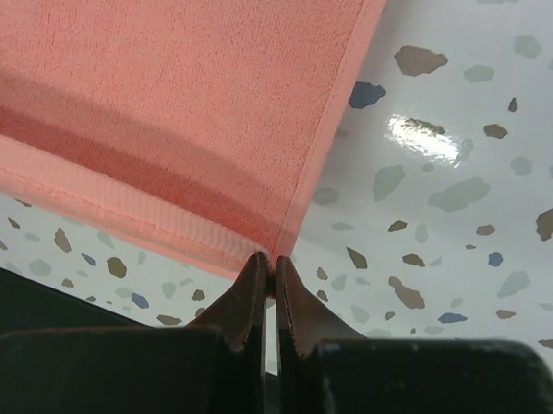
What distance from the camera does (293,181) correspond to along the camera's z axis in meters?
0.164

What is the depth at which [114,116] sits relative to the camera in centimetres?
17.5

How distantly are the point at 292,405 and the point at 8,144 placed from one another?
0.181 m

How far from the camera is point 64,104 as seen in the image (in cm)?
17.9

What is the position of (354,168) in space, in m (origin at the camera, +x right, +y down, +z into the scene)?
(0.039, -0.019, 0.190)

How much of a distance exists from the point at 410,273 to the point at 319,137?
0.107 metres

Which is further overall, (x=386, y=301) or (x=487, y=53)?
(x=386, y=301)

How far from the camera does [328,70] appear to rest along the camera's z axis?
15.7 centimetres

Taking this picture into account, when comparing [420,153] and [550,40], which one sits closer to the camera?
[550,40]

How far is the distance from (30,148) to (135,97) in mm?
56

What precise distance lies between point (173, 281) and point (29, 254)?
0.363 ft

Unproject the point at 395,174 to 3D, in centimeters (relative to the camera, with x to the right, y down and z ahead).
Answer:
(5.9, -1.6, 18.8)

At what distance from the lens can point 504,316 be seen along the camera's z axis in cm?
22.1

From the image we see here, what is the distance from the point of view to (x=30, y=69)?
17.8cm

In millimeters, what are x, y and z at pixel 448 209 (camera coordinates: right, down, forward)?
(88, 1, 192)

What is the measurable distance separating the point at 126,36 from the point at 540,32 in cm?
17.0

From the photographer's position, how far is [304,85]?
0.159 metres

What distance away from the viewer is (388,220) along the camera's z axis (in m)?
0.202

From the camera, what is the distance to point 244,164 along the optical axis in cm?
16.7

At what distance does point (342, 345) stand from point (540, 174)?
0.186m

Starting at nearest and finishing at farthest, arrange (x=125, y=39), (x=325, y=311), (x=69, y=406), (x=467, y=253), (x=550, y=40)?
1. (x=69, y=406)
2. (x=325, y=311)
3. (x=550, y=40)
4. (x=125, y=39)
5. (x=467, y=253)

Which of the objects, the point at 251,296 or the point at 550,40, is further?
the point at 550,40

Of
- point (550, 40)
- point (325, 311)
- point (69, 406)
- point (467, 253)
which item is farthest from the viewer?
point (467, 253)
